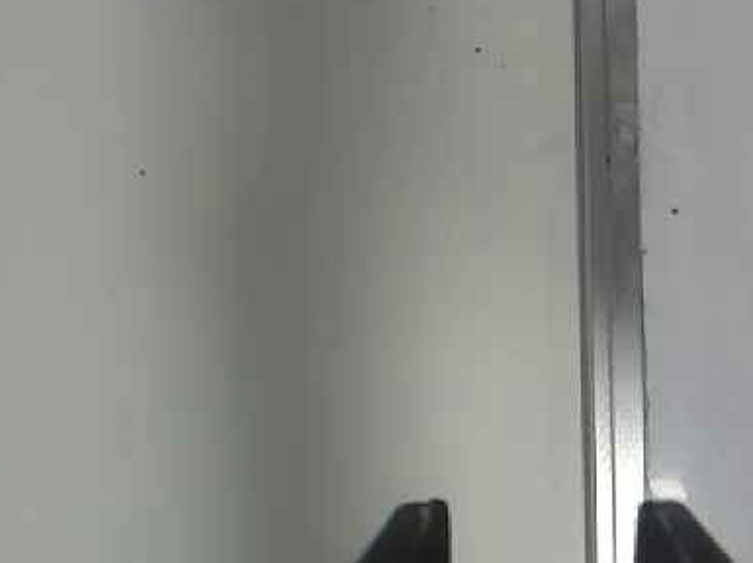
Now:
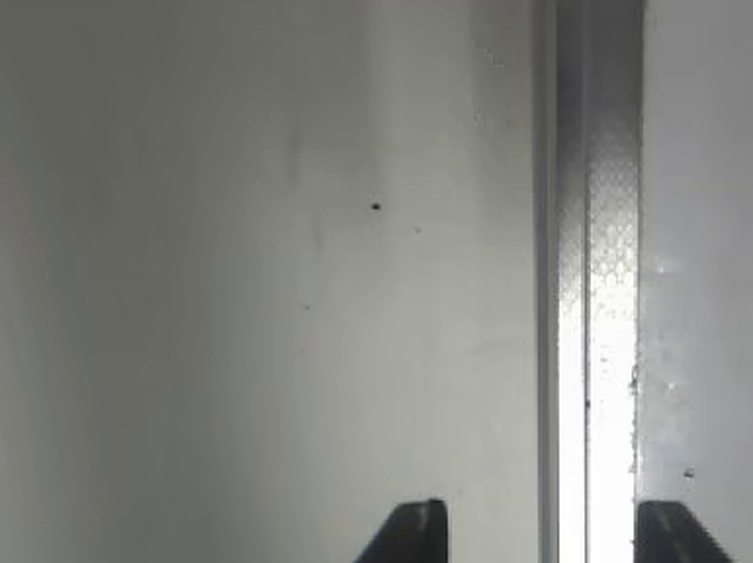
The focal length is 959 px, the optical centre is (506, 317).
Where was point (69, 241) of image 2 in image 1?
[286, 67]
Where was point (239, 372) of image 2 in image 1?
[383, 153]
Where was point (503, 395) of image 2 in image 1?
[551, 171]
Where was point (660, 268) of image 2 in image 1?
[650, 80]
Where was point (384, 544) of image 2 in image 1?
on the gripper
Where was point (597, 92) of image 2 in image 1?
out of view
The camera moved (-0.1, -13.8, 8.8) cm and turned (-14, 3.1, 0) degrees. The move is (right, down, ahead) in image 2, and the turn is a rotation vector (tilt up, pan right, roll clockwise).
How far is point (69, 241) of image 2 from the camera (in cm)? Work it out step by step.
Match in image 1: (286, 67)
Lens distortion: small
Without the rotation = (286, 67) rotated by (14, -3.1, 0) degrees = (205, -212)
Disparity in y = -212 − 241 = -453 px
Pixels from centre = -212 − 317 = -529 px
Depth = (focal length × move down − pixels from centre × move ahead) / disparity = (959 × (-13.8) − (-529) × 8.8) / (-453) = (-13234.2 − (-4655.2)) / (-453) = -8579 / (-453) = 18.9 cm
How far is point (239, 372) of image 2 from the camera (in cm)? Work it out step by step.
Match in image 1: (383, 153)
Lens distortion: small
Without the rotation = (383, 153) rotated by (14, -3.1, 0) degrees = (318, -107)
Disparity in y = -107 − 372 = -479 px
Pixels from centre = -107 − 317 = -424 px
Depth = (focal length × move down − pixels from centre × move ahead) / disparity = (959 × (-13.8) − (-424) × 8.8) / (-479) = (-13234.2 − (-3731.2)) / (-479) = -9503 / (-479) = 19.8 cm
